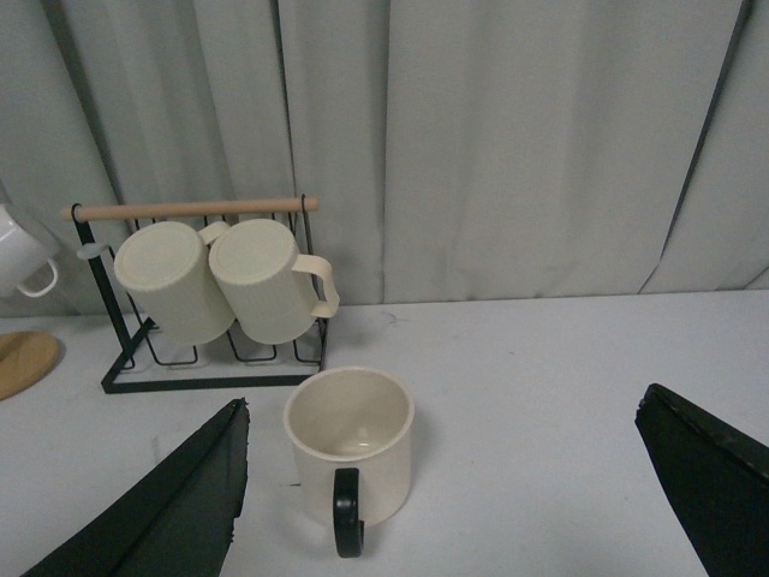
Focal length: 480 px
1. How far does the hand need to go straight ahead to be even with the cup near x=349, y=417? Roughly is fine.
22 centimetres
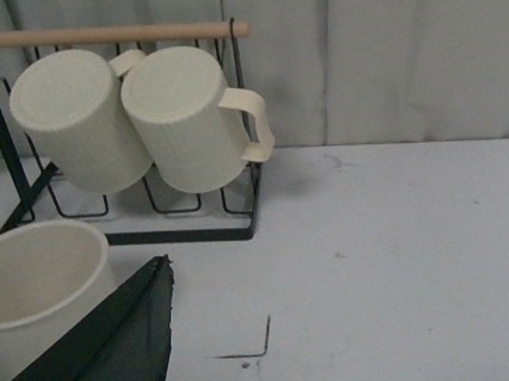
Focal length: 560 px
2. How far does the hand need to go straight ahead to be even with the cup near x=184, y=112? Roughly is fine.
27 centimetres
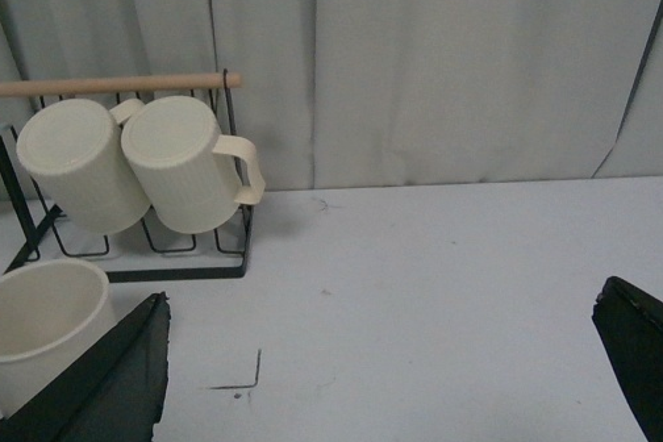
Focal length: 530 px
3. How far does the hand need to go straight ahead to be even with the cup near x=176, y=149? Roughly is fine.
27 centimetres
